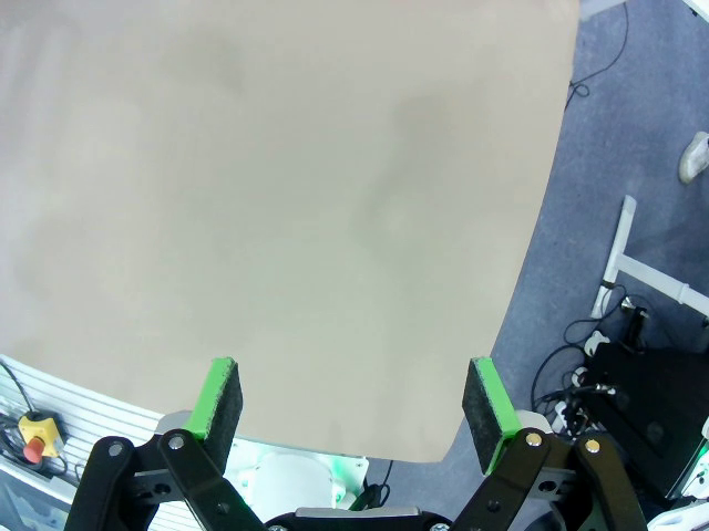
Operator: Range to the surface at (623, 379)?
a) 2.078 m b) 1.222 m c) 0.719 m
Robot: b) 1.222 m
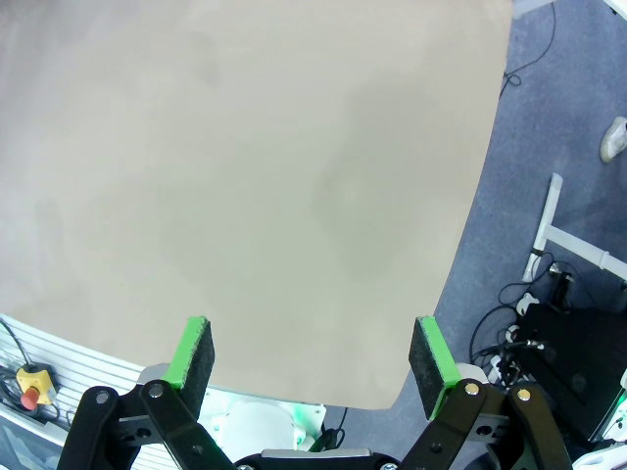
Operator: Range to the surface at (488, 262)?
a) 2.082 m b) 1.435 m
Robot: b) 1.435 m
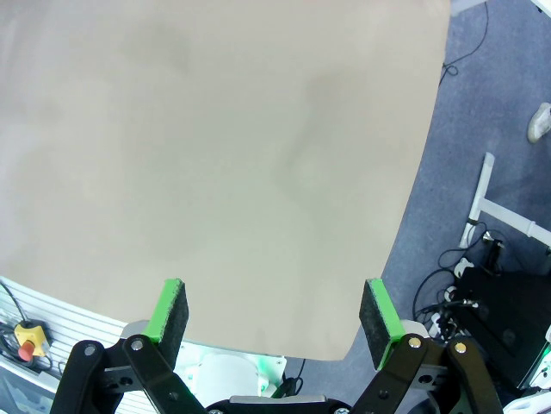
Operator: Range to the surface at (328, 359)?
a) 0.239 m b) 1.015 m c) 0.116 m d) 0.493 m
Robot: d) 0.493 m
